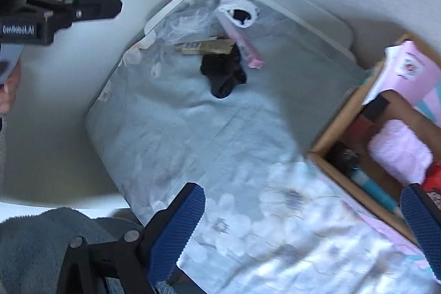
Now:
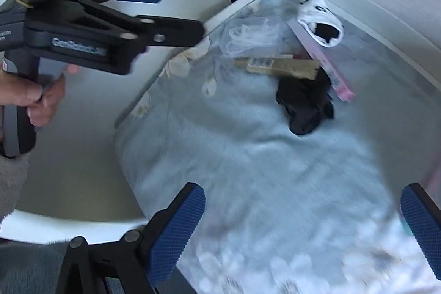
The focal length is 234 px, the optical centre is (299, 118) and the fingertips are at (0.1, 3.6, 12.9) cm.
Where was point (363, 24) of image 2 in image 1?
[279, 6]
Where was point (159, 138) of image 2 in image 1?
[119, 115]
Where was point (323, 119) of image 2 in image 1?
[237, 84]
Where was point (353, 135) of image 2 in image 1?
[263, 94]
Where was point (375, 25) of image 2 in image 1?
[288, 5]
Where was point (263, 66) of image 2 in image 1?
[193, 48]
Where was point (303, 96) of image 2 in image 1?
[218, 67]
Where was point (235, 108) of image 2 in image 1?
[174, 83]
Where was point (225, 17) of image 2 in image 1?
[166, 12]
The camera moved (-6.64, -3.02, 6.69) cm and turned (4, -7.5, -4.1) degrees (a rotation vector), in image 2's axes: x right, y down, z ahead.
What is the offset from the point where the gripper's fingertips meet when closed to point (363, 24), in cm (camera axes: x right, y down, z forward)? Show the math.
Same point in image 1: (279, 6)
Lens distortion: too large to triangulate
Estimated depth ≈ 29.2 cm
Right of the camera ≈ 8.7 cm
Down from the camera ≈ -12.8 cm
Offset = (right, down, depth) - fingertips = (8.7, -12.8, 29.2) - (0.1, 3.6, 12.9) = (8.6, -16.4, 16.3) cm
Would the fingertips close on that exact spot? no
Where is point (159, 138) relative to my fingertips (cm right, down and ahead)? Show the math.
Same point in image 1: (119, 115)
Lens distortion: too large to triangulate
Estimated depth ≈ 26.5 cm
Right of the camera ≈ -18.3 cm
Down from the camera ≈ 2.7 cm
Offset = (right, down, depth) - fingertips = (-18.3, 2.7, 26.5) - (0.1, 3.6, 12.9) = (-18.4, -0.9, 13.6) cm
Would the fingertips close on that exact spot? no
